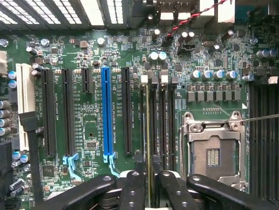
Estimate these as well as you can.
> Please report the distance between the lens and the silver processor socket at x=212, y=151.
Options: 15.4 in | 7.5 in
7.5 in
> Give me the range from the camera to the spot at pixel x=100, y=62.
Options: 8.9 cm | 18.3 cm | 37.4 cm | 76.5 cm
18.3 cm
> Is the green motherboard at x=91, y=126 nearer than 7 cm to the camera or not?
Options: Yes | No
No
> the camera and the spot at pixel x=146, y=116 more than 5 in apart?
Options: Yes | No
Yes
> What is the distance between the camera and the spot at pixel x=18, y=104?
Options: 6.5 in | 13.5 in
6.5 in
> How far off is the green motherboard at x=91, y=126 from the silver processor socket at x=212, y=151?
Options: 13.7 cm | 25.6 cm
13.7 cm
